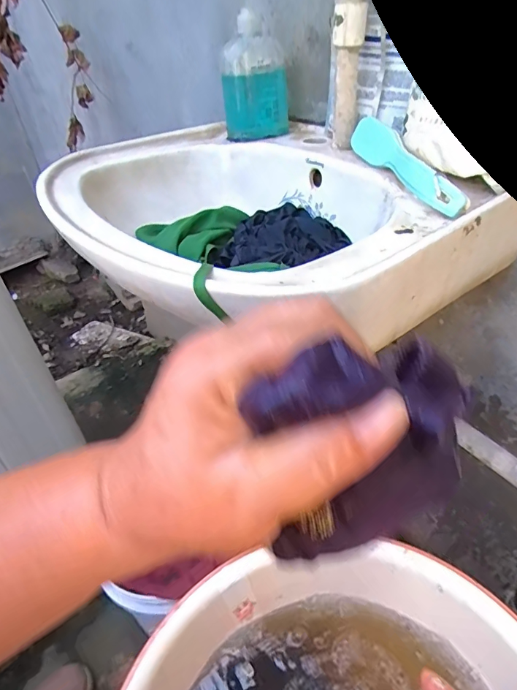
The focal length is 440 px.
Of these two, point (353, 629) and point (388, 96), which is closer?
point (353, 629)

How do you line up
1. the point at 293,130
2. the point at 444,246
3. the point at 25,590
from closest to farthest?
the point at 25,590 → the point at 444,246 → the point at 293,130

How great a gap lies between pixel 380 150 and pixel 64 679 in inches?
36.49

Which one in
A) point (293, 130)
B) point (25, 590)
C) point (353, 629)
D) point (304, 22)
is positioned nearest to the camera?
point (25, 590)

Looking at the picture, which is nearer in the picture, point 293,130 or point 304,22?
point 304,22

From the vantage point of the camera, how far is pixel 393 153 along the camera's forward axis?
43.2 centimetres

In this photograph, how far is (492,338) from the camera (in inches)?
21.18

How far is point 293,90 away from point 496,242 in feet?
1.272

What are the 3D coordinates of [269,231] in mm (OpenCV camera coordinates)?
(12, -118, 460)

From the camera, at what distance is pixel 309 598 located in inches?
18.69

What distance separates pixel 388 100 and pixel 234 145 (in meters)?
0.208

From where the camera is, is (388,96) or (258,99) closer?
(388,96)

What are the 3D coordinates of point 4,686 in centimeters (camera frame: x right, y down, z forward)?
(-45.6, 61.3, 79.4)

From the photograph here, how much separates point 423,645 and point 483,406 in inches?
11.62

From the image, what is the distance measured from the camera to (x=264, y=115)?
1.919 ft

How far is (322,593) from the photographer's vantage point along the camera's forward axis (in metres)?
0.478

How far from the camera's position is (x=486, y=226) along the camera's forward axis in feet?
1.188

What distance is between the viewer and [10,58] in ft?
3.270

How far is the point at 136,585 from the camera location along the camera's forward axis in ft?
2.123

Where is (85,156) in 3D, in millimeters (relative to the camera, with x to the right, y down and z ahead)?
(-219, -238, 560)

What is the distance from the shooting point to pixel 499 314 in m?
0.519

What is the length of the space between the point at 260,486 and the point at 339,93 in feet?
1.614

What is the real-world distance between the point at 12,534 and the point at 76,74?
1.131 meters
